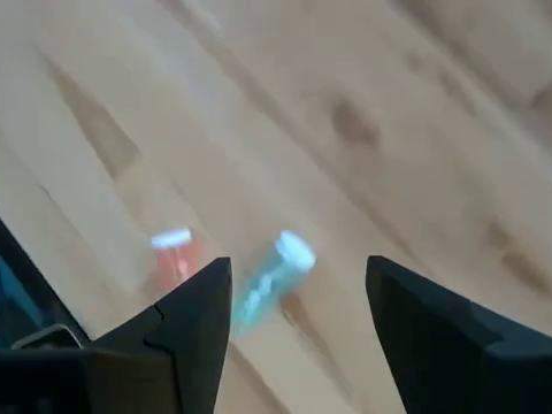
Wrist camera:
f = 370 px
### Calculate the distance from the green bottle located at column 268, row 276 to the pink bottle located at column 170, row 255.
2.9 in

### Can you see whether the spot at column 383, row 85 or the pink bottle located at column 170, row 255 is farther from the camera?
the pink bottle located at column 170, row 255

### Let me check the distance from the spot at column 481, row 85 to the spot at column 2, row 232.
14.3 in

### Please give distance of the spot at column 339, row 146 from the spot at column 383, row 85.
1.7 in

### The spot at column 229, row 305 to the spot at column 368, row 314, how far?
6.1 in

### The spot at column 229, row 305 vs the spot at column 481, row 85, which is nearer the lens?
the spot at column 229, row 305

